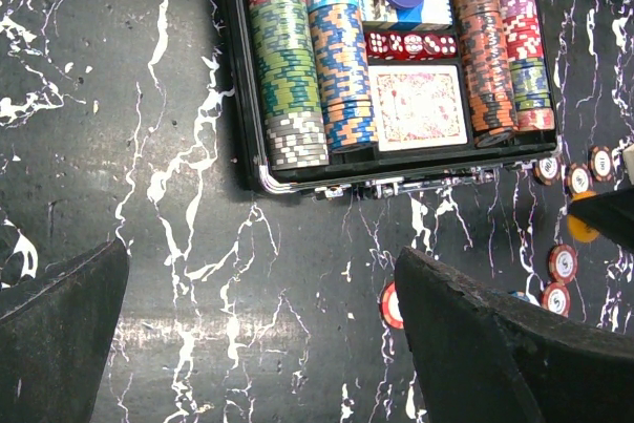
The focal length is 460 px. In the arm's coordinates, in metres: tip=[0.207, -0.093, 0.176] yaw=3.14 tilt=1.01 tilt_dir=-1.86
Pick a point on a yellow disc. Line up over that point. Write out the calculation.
Yellow disc: pixel (583, 233)
Spot straight below the gripper: (159, 244)
Offset right in the image ~ 0.387 m
Offset up in the image ~ 0.008 m
Image right, in the arm's axes = (cos(yaw), sin(yaw)) = (cos(3.14), sin(3.14)) = (-1.000, 0.002)
Image up, in the arm's axes = (-sin(yaw), cos(yaw)) = (-0.002, -1.000)
Move = offset right * image right + offset up * image up = 0.387 * (-1.000, 0.002) + 0.008 * (-0.002, -1.000) = (-0.387, -0.007) m
Goal = tip + move = (0.207, -0.093) + (-0.387, -0.007) = (-0.180, -0.100) m
Distance to move = sqrt((-0.387)**2 + (-0.007)**2) = 0.387 m
Lined up already (within 0.02 m)? 0.387 >= 0.02, so no
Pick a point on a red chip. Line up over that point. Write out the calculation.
Red chip: pixel (555, 296)
Spot straight below the gripper: (159, 244)
Offset right in the image ~ 0.392 m
Offset up in the image ~ -0.055 m
Image right, in the arm's axes = (cos(yaw), sin(yaw)) = (cos(3.14), sin(3.14)) = (-1.000, 0.002)
Image up, in the arm's axes = (-sin(yaw), cos(yaw)) = (-0.002, -1.000)
Move = offset right * image right + offset up * image up = 0.392 * (-1.000, 0.002) + (-0.055) * (-0.002, -1.000) = (-0.392, 0.056) m
Goal = tip + move = (0.207, -0.093) + (-0.392, 0.056) = (-0.185, -0.037) m
Distance to move = sqrt((-0.392)**2 + 0.056**2) = 0.396 m
Lined up already (within 0.02 m)? 0.396 >= 0.02, so no
